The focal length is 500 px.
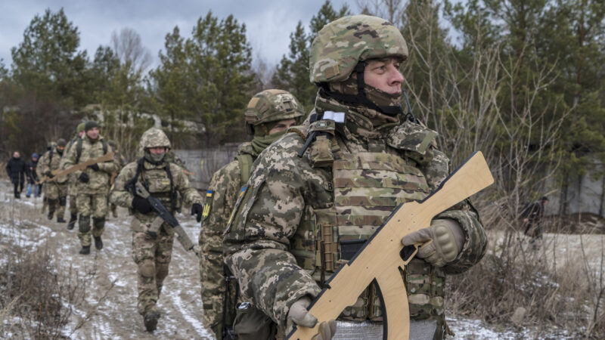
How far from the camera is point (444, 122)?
18.2 feet

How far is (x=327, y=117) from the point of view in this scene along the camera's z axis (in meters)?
1.93

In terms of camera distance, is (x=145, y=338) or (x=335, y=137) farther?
(x=145, y=338)

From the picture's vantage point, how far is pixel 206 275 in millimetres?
3557

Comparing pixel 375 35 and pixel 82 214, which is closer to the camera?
pixel 375 35

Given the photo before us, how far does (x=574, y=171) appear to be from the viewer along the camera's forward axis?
1577cm

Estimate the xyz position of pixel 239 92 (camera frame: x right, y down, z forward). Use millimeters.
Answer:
(-2438, -2993, 19469)

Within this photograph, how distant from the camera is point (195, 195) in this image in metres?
5.50

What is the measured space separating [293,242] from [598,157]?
16.2 m

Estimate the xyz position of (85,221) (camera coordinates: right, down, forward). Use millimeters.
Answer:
(-3468, 829, 8070)

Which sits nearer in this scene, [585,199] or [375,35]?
[375,35]

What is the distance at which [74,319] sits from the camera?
16.3ft

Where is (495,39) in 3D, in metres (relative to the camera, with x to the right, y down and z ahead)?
(6.03, -4.07, 15.73)

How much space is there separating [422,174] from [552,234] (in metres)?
4.04

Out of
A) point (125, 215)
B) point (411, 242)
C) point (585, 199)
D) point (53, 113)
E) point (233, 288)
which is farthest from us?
point (53, 113)

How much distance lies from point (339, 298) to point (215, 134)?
720 inches

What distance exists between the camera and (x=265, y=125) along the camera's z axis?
361 cm

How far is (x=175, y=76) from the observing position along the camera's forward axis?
19.7 metres

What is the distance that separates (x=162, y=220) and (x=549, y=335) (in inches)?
153

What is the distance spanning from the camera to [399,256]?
69.4 inches

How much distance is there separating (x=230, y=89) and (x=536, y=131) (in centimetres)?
1095

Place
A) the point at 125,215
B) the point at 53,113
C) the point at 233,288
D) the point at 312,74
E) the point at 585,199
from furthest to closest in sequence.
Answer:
the point at 53,113 > the point at 585,199 > the point at 125,215 > the point at 233,288 > the point at 312,74

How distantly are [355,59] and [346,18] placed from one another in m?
0.22
